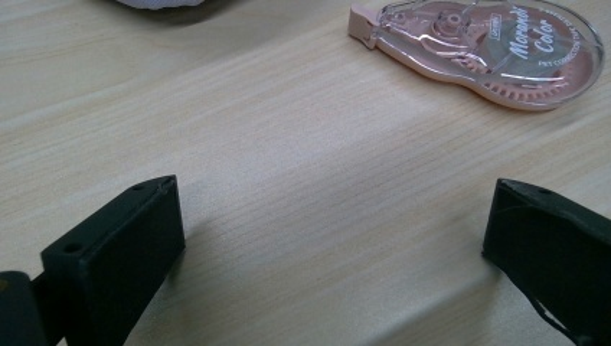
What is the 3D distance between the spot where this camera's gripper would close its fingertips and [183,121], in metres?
0.062

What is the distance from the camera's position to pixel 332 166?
108 millimetres

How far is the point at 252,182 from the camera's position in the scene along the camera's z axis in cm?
10.6

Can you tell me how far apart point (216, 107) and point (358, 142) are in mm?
55

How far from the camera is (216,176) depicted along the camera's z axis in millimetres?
107

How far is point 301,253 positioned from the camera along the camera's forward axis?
0.095m

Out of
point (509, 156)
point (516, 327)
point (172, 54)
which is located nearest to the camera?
point (516, 327)

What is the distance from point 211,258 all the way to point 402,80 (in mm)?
98

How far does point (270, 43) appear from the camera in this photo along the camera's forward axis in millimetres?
135

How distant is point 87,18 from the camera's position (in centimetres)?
14.4

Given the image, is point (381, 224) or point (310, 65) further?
point (310, 65)

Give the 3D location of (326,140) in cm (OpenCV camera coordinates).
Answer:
(0.7, -1.2, 11.3)

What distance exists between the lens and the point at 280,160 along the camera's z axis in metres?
0.109

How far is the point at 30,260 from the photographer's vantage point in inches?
3.73

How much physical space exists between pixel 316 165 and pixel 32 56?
5.19 inches

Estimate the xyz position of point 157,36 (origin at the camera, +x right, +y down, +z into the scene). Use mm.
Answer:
(-66, -61, 138)

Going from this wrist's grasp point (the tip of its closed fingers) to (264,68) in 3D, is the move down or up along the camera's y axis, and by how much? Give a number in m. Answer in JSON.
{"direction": "up", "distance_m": 0.050}

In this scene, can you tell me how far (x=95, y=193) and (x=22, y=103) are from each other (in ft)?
0.184

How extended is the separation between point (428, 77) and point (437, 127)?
0.024 metres

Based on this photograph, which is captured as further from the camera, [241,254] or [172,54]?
[172,54]

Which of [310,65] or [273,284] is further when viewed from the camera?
[310,65]

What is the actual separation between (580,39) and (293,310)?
0.474 ft

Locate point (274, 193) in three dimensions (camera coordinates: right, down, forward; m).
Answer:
(-0.010, 0.007, 0.104)

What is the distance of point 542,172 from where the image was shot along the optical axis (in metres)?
0.106

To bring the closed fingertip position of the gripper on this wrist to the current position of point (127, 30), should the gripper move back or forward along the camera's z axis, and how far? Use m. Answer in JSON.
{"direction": "forward", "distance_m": 0.026}

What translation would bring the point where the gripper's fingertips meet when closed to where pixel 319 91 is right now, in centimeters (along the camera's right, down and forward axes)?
(-0.4, -3.9, 0.9)

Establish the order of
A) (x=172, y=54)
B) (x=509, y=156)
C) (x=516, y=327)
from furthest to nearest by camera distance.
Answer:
(x=172, y=54) > (x=509, y=156) > (x=516, y=327)
